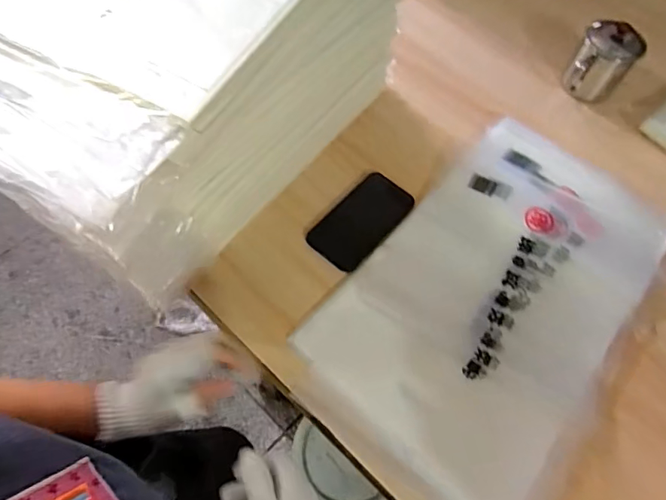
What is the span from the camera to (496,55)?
82.3 centimetres

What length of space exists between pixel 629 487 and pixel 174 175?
1.796ft

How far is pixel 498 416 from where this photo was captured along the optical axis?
531 mm

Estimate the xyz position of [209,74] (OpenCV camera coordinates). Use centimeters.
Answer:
(-9.4, -13.4, 37.1)

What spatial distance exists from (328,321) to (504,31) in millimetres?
618

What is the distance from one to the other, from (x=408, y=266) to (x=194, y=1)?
1.226 feet

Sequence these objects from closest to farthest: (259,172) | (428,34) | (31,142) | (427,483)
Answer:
1. (31,142)
2. (427,483)
3. (259,172)
4. (428,34)

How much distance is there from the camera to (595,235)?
2.115ft

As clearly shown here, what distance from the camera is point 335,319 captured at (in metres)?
0.578

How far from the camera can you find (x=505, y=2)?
2.826ft

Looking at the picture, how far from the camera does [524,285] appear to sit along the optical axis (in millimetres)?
613

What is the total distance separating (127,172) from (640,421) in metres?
0.582

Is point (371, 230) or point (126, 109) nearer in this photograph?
point (126, 109)

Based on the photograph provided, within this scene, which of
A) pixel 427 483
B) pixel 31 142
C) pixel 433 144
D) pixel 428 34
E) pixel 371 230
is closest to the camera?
pixel 31 142

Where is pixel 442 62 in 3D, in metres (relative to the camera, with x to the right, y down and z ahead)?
(0.177, -0.304, 0.789)

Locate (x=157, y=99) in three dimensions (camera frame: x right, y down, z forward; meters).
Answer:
(-0.131, -0.113, 0.363)

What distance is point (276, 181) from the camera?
0.613 meters

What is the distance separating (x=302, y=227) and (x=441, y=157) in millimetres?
231

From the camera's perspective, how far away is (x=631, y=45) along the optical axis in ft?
2.339

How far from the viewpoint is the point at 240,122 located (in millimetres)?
462

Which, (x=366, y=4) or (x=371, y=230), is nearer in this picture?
(x=366, y=4)

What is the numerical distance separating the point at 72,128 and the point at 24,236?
4.790ft

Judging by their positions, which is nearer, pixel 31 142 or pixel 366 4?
pixel 31 142
